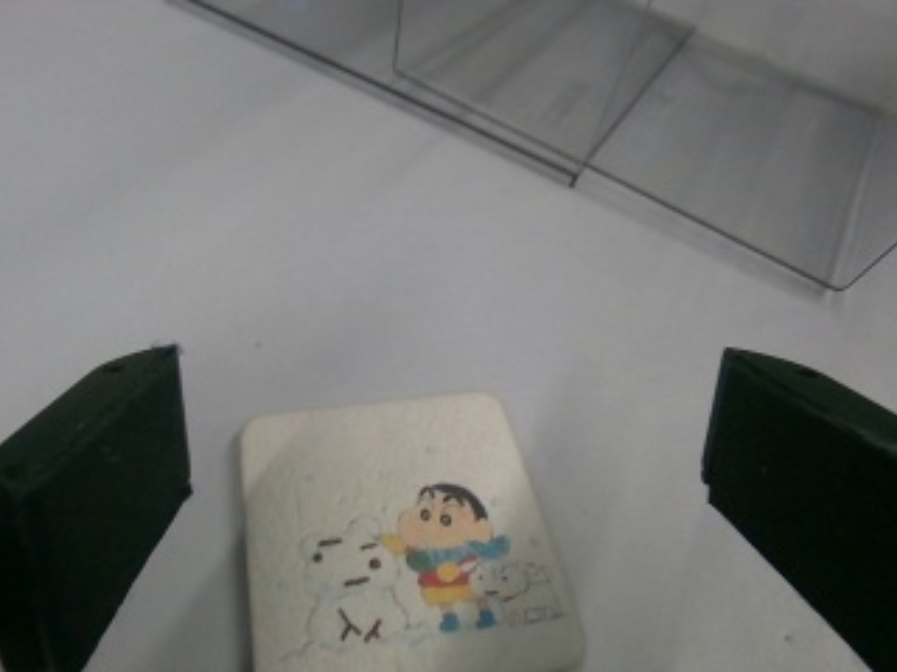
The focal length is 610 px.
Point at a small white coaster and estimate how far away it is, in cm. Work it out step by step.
Position in the image: (407, 581)
Edges: (246, 547), (546, 530)
Apparent span = √((546 − 246)² + (547 − 530)²) = 300 px
Physical span ≈ 5.8 cm
Depth = focal length × physical span ÷ apparent span = 610 × 5.8 ÷ 300 = 11.8 cm
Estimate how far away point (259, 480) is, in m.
0.122
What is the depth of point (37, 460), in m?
0.063
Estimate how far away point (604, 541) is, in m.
0.127
